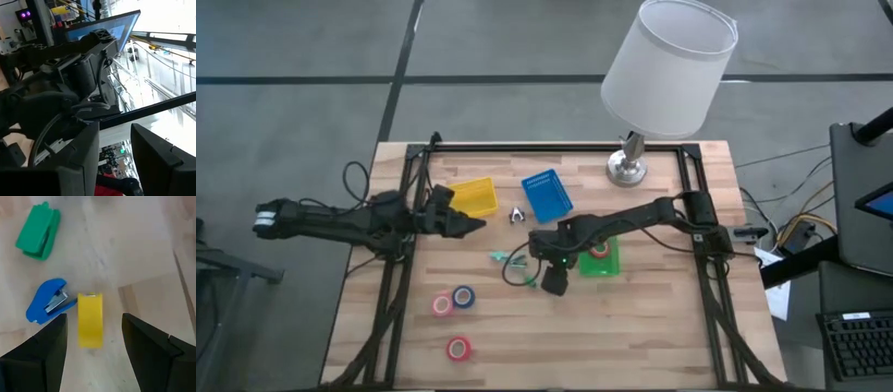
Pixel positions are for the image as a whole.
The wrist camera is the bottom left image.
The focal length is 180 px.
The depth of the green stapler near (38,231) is 122 millimetres.
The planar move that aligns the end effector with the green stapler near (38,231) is 40 millimetres to the left and 53 millimetres up.
